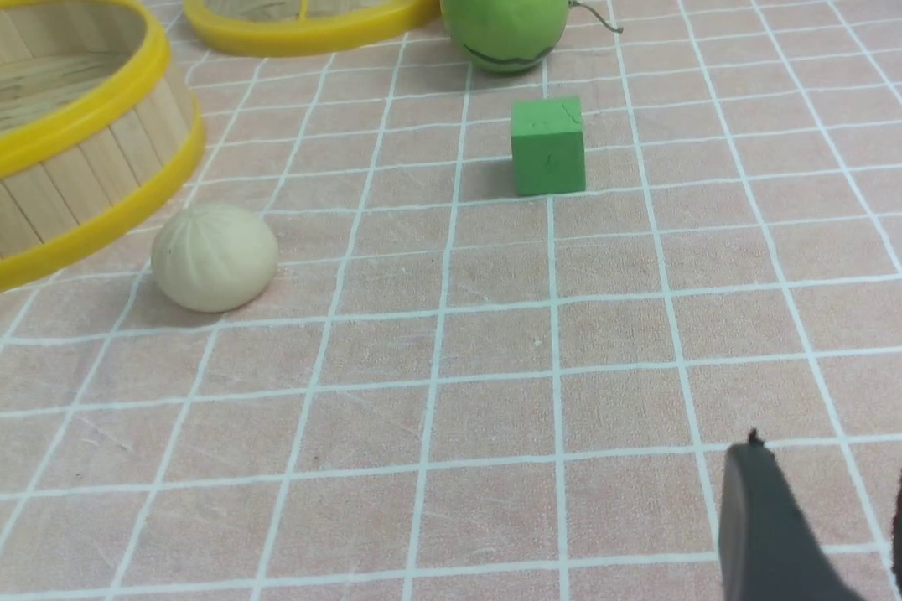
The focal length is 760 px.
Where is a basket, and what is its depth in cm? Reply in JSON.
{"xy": [249, 28], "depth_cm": 52.5}
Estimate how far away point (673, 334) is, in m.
0.30
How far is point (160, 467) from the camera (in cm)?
28.0
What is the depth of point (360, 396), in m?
0.29
